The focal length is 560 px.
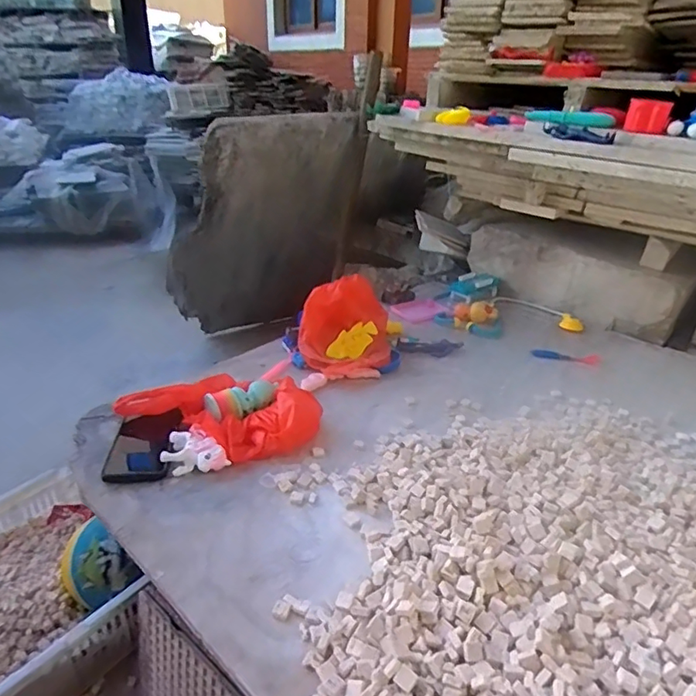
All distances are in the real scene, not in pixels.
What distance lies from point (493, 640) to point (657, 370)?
2.288ft

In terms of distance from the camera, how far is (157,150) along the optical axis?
266.6 cm

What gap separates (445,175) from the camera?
134.8 cm

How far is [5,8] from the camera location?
69.40 inches

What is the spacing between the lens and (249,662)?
51.0 centimetres

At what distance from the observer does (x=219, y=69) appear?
2.369 metres

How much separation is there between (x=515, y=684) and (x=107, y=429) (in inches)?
24.62

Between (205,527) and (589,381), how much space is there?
68.3cm

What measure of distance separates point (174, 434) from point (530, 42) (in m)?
0.989

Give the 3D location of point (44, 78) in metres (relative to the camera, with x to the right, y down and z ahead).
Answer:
(-1.293, -1.148, 2.380)

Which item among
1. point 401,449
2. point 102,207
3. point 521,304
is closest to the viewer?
point 401,449

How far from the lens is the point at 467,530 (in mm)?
616

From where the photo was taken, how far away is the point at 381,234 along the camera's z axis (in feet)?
5.390

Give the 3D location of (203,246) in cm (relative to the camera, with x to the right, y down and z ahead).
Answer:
(-40.8, -28.6, 157.2)

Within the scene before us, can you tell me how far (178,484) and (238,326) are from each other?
1359 millimetres

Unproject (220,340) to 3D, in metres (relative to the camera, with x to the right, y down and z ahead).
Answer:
(-0.459, -0.026, 2.005)

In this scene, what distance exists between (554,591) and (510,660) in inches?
3.77

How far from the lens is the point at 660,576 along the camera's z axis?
54.7cm

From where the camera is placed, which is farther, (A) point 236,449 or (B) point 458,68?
(B) point 458,68

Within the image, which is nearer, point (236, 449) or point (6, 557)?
point (236, 449)

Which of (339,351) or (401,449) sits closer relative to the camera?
(401,449)

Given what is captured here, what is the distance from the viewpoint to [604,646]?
0.498m

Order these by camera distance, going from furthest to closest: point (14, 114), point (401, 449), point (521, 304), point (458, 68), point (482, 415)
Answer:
point (14, 114) → point (521, 304) → point (458, 68) → point (482, 415) → point (401, 449)
